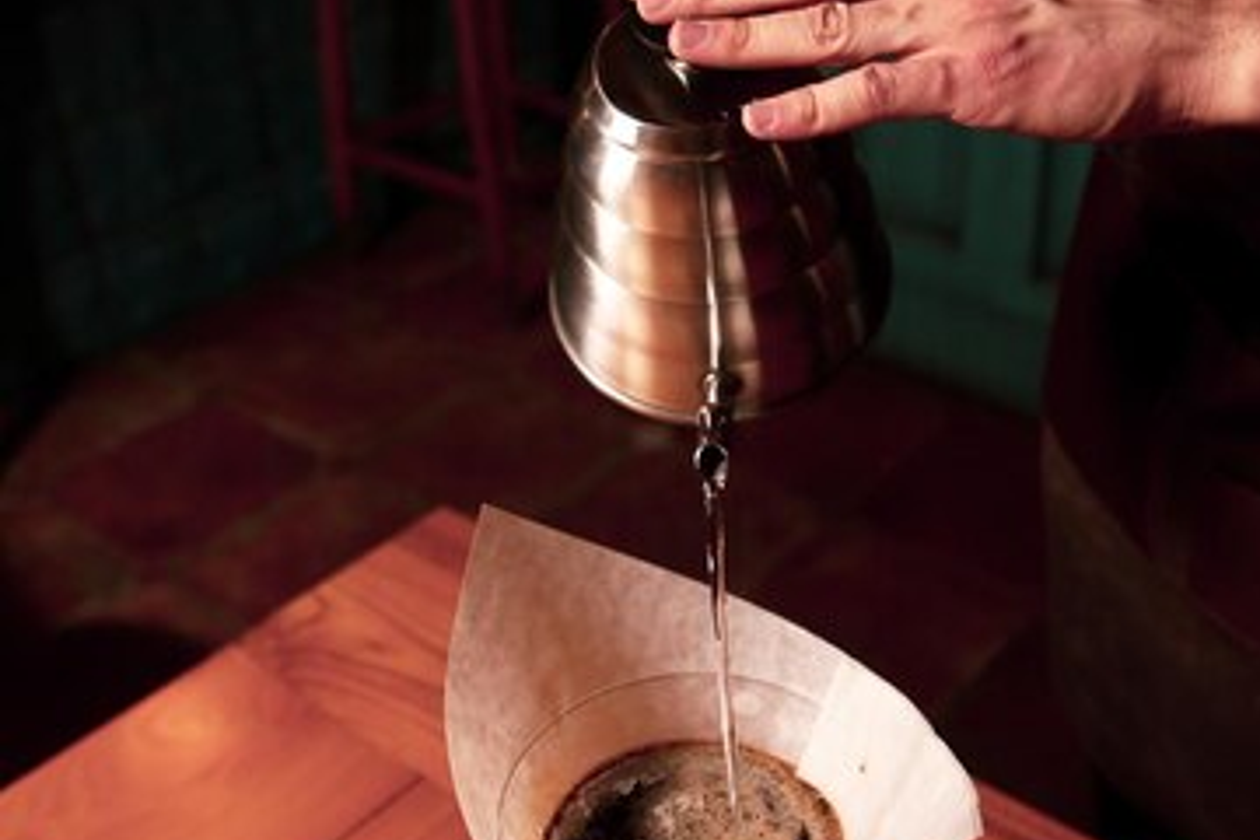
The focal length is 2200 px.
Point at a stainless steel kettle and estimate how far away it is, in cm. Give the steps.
Position in the image: (705, 239)
Opposite edges: (596, 47), (792, 397)
Span in the image = √((792 - 596)² + (397 - 47)²) = 401 px
Real span ≈ 13.7 cm
Distance = focal length · real span / span in the image = 2200 · 13.7 / 401 = 75.2 cm
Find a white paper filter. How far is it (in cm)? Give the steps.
Position in the image: (642, 649)
Opposite edges: (453, 642), (978, 810)
Span in the image = √((978 - 453)² + (810 - 642)²) = 551 px
Real span ≈ 20.3 cm
Distance = focal length · real span / span in the image = 2200 · 20.3 / 551 = 81.1 cm
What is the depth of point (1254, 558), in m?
1.030
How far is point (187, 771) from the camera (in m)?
1.009
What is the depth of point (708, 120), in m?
0.731
